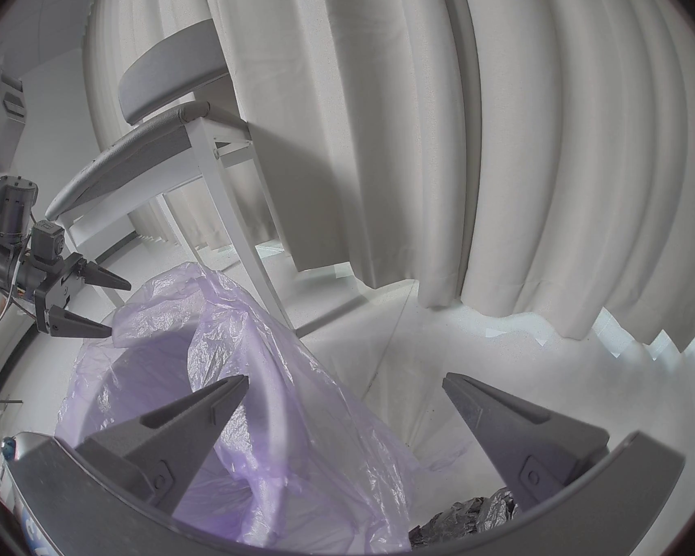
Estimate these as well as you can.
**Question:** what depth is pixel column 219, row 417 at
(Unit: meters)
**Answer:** 0.063 meters

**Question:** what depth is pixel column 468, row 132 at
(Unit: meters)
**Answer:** 0.213 meters

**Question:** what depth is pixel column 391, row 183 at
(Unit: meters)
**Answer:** 0.332 meters

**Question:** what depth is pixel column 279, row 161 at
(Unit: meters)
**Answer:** 0.408 meters

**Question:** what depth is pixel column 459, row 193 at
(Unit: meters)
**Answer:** 0.250 meters

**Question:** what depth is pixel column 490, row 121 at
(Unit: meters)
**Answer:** 0.193 meters

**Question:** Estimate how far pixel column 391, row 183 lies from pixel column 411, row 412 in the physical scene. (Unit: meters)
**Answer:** 0.371 meters

